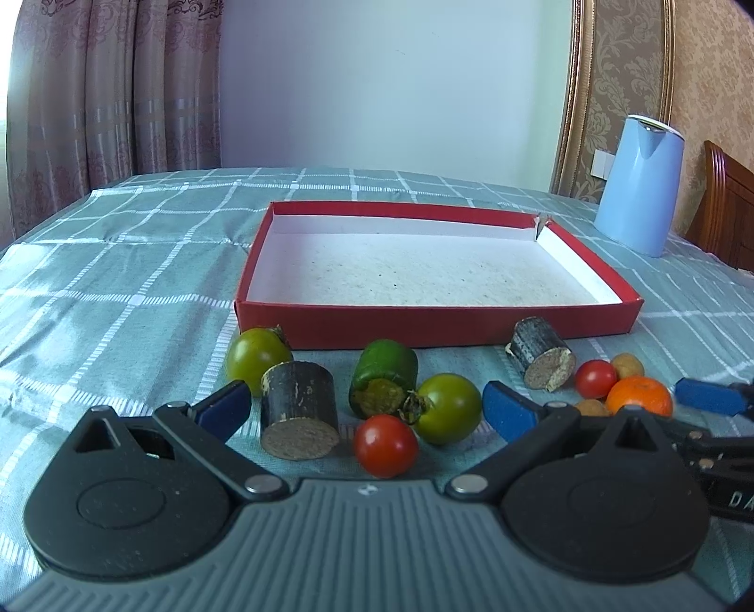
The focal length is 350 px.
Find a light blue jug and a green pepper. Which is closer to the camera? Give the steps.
Light blue jug: pixel (637, 205), depth ≈ 44.0 cm
Green pepper: pixel (386, 370), depth ≈ 15.9 cm
Depths: 15.9 < 44.0
Closer to the camera: green pepper
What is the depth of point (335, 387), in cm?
18.4
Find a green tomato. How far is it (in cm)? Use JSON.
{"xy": [443, 411], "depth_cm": 14.5}
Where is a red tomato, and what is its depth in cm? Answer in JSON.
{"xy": [386, 447], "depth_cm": 13.0}
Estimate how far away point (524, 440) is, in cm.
7.5
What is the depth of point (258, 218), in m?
0.386
